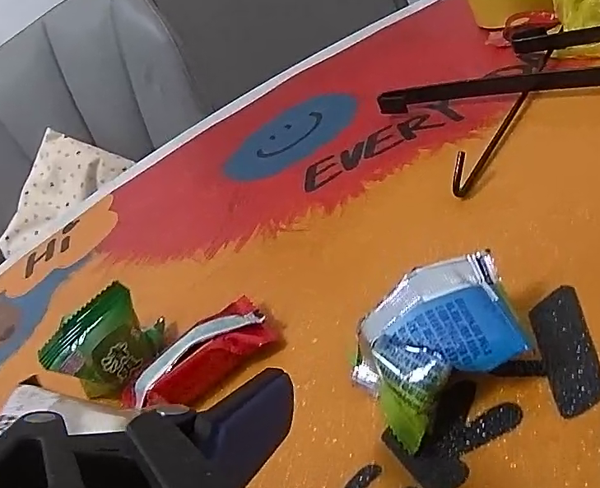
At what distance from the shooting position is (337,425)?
19.3 cm

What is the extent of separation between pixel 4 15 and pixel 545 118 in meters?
1.842

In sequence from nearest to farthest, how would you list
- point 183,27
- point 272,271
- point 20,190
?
1. point 272,271
2. point 20,190
3. point 183,27

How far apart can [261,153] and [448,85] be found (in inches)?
5.17

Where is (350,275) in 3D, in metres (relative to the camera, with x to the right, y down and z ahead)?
(0.020, 0.013, 0.250)

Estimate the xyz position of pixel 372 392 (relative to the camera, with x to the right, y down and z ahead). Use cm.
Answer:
(2.2, 4.7, 18.9)

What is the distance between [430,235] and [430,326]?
80 mm

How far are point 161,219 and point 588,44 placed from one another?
0.276m

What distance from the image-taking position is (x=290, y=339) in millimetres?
238

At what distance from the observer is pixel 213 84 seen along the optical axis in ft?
6.215

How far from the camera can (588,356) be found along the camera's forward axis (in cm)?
16.2

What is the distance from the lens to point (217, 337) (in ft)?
0.765

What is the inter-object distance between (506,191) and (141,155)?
0.874m

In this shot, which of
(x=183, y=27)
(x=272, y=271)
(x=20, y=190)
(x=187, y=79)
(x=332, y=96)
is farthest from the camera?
(x=183, y=27)

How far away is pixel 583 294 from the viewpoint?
18.1cm

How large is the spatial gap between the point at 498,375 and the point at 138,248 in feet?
0.851

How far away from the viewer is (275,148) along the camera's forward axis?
15.29 inches

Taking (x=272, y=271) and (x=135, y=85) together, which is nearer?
(x=272, y=271)

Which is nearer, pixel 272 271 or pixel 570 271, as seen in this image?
pixel 570 271

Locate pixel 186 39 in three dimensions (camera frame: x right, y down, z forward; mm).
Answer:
(-371, -619, 1811)

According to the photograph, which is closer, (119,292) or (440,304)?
(440,304)

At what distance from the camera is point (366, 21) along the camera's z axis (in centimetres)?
190.5

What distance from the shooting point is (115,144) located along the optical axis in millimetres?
1028
